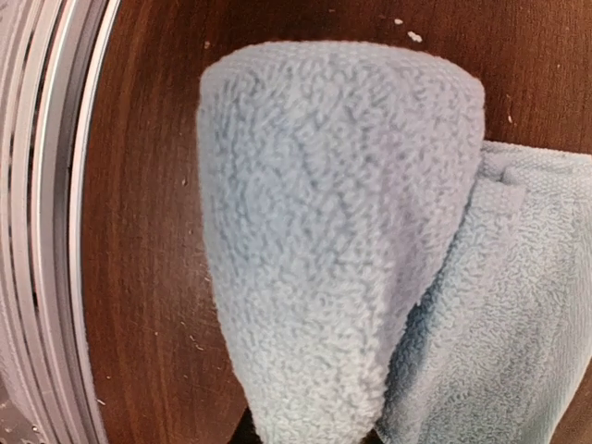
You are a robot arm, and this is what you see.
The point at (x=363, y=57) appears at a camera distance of 4.6 cm.
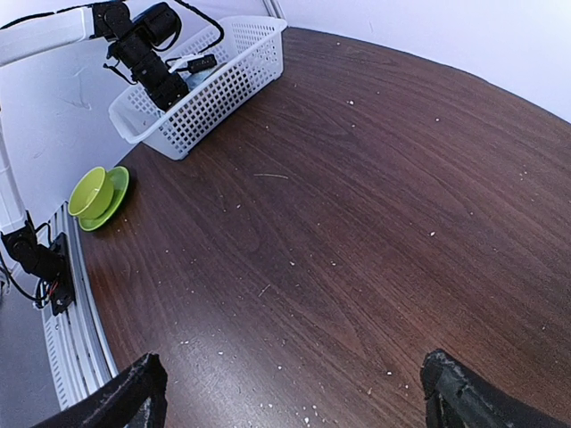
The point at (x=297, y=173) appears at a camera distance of 40.9 cm.
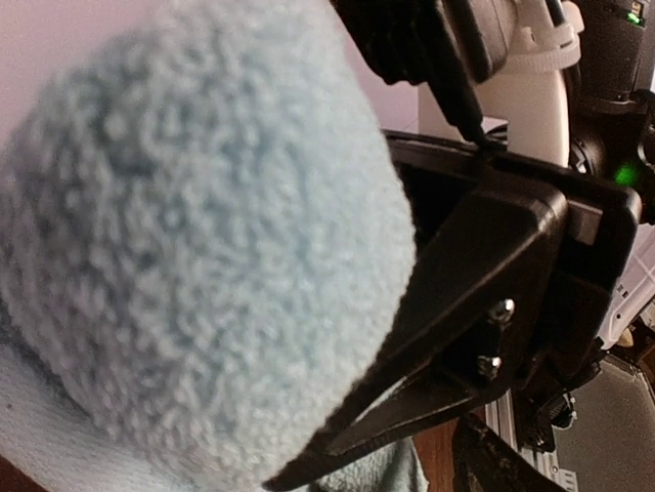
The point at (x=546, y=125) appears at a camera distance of 7.8 cm.
